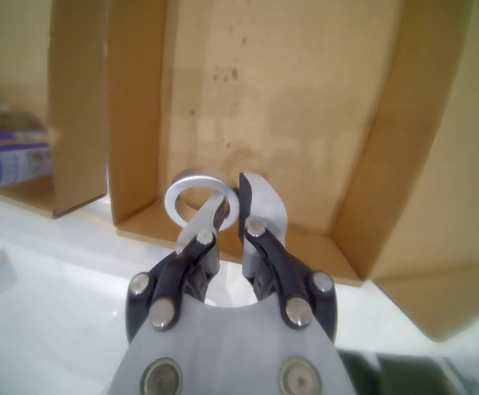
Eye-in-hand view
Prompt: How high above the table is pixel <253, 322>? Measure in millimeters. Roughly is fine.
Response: around 143mm

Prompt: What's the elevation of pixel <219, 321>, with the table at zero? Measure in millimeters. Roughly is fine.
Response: around 144mm

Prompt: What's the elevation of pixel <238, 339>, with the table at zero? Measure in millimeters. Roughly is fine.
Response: around 148mm

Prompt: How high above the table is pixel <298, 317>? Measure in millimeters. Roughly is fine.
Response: around 143mm

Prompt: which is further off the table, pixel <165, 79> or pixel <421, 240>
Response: pixel <421, 240>

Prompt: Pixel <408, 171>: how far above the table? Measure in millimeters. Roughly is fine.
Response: around 57mm

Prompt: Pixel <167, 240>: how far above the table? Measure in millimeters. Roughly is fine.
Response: around 64mm

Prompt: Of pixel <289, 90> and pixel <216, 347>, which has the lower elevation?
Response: pixel <289, 90>

